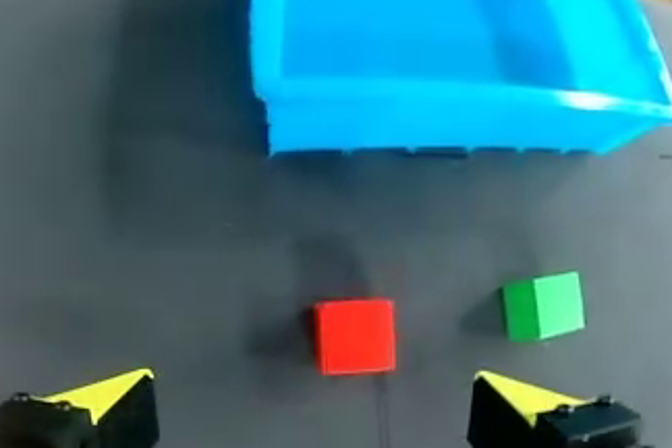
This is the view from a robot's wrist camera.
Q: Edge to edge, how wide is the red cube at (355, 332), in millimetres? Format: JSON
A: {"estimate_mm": 34}
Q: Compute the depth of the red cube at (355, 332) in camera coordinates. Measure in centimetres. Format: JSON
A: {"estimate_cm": 17.2}
